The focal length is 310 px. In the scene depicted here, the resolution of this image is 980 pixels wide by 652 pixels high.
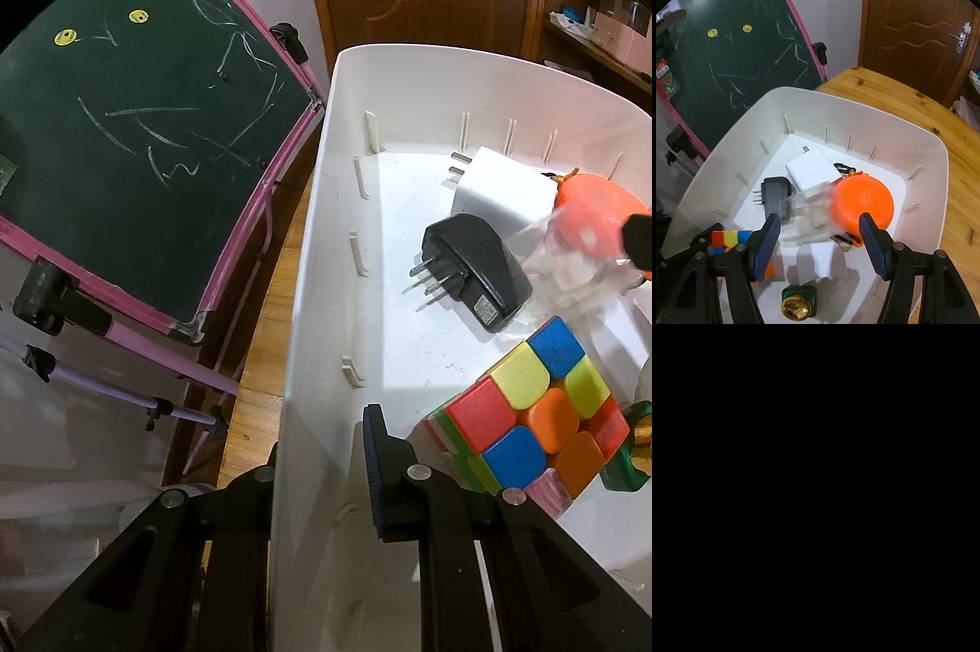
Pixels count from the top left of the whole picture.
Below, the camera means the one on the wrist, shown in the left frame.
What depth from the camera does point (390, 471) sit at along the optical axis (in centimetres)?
7.9

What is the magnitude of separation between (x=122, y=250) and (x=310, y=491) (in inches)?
11.86

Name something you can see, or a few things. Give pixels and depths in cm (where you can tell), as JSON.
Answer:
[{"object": "orange pouch", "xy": [591, 210], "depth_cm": 11.3}, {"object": "colour cube", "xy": [536, 416], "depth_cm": 7.5}, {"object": "black charger", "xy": [477, 270], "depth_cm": 13.0}, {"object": "clear box", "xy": [567, 270]}, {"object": "white bin", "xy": [331, 250]}]

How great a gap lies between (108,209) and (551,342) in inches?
14.03

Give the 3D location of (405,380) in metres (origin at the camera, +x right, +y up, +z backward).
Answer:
(0.038, -0.026, -0.141)

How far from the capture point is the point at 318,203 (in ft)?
0.27

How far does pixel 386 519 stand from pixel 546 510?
0.170ft

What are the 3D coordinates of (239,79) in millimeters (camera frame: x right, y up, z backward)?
(-133, 365, -336)

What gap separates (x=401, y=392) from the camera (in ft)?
0.46

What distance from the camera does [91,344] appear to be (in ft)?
1.62

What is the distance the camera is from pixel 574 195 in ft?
0.41

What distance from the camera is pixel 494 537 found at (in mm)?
57

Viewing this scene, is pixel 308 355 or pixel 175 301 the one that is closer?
pixel 308 355

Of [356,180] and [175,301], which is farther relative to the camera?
[175,301]

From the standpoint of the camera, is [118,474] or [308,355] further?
[118,474]

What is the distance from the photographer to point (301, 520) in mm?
66

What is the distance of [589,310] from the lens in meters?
0.12

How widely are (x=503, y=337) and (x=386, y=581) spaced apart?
0.439ft
